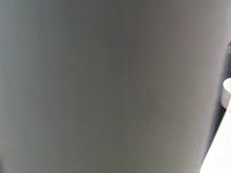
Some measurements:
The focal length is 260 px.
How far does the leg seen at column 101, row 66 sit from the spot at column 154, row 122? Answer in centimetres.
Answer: 1.5
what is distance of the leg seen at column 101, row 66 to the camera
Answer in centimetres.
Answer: 4.6
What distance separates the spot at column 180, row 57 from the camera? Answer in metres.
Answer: 0.046
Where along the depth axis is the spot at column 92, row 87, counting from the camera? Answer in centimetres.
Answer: 4.7
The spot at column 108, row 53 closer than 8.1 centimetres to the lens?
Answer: yes
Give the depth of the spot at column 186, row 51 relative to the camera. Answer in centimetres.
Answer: 4.6
